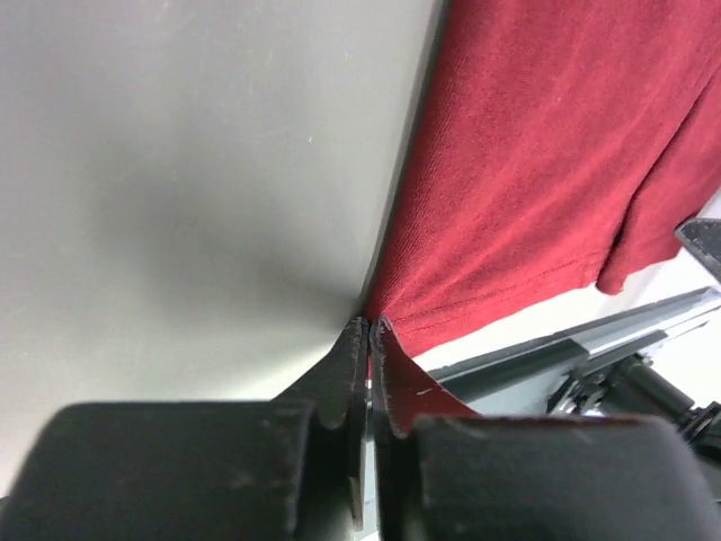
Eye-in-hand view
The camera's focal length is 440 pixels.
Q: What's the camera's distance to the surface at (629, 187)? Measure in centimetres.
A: 20.7 centimetres.
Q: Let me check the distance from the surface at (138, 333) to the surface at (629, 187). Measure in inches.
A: 8.4 inches.
